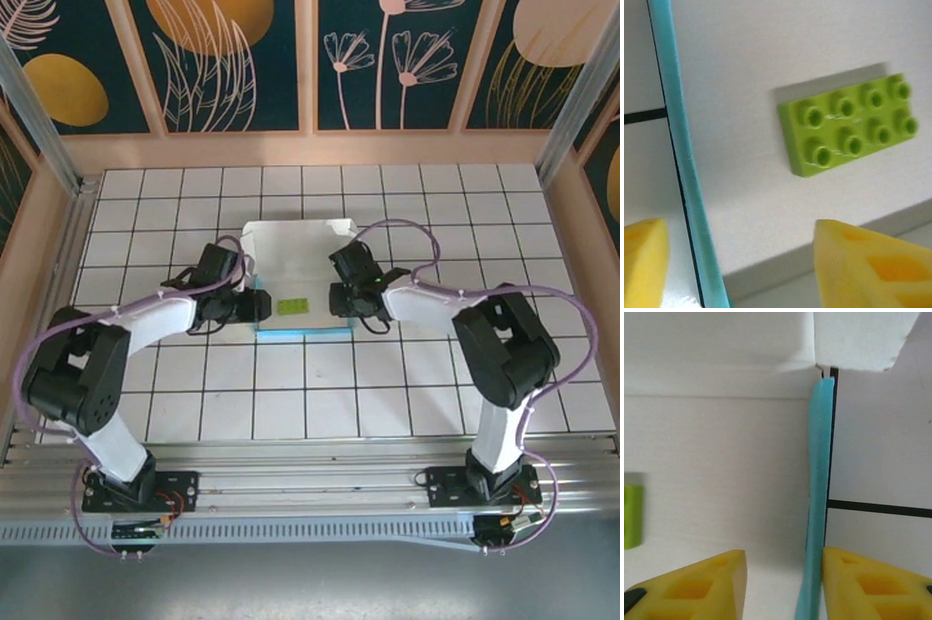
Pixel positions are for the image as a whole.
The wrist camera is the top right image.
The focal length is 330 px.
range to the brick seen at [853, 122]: 145 millimetres
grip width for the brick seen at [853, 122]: 31 millimetres
